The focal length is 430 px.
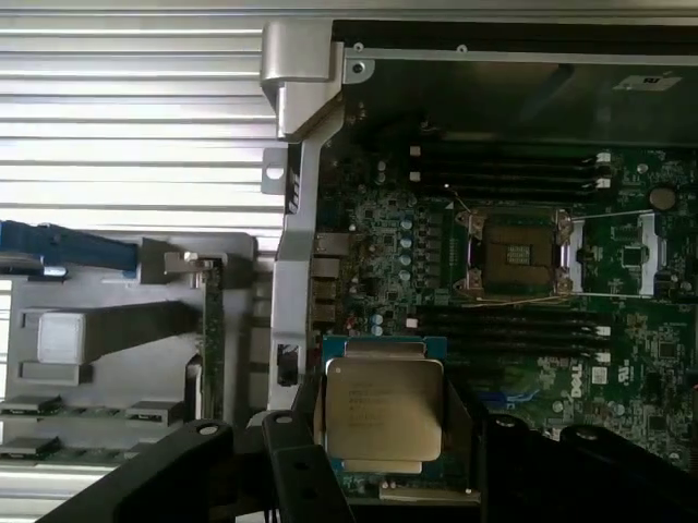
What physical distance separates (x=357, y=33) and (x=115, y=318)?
0.22m

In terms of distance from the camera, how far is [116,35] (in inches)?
15.52

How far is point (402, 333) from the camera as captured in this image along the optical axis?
34.9 cm

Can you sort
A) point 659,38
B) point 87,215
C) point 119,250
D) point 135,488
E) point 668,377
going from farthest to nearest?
point 87,215 > point 668,377 > point 119,250 > point 659,38 > point 135,488

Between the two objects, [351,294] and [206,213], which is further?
[206,213]

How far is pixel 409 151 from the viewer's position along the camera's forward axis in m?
0.35

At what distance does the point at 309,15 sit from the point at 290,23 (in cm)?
20.9

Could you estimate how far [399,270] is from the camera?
353 mm

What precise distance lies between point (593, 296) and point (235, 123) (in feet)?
1.12

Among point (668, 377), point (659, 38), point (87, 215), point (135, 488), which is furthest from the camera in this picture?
point (87, 215)

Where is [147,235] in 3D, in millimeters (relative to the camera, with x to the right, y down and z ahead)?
(-180, -28, 383)

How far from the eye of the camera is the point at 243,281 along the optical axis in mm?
377

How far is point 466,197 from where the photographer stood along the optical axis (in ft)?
1.16

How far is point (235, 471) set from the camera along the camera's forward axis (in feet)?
0.31

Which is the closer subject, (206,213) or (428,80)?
(428,80)

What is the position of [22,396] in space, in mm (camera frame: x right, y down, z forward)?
(-286, 114, 373)

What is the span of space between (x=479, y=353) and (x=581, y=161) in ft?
0.58

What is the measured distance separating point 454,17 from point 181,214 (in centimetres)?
30.1

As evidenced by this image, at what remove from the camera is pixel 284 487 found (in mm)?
74

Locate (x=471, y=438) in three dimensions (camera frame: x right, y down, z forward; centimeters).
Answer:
(3.2, 4.4, 10.9)

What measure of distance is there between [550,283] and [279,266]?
24.3cm

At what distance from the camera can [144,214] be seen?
385 mm

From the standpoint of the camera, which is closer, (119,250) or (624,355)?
(119,250)
